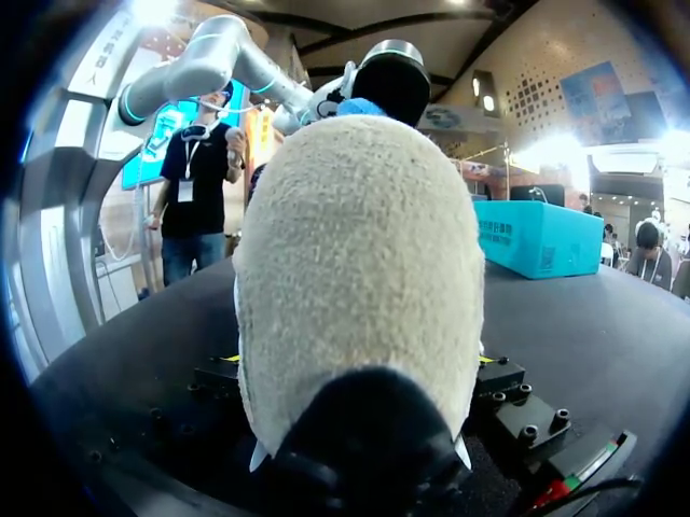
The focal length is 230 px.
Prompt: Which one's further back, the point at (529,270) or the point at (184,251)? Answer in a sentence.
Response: The point at (184,251) is deeper.

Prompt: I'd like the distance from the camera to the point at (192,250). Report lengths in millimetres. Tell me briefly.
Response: Roughly 951 millimeters.

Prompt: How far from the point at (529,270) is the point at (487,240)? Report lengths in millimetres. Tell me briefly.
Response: Around 161 millimeters.

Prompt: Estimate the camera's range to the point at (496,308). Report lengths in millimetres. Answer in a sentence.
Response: The depth is 234 millimeters.

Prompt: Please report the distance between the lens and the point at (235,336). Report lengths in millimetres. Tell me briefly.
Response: 178 millimeters.

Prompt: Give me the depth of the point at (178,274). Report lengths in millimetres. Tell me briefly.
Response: Around 932 millimeters.

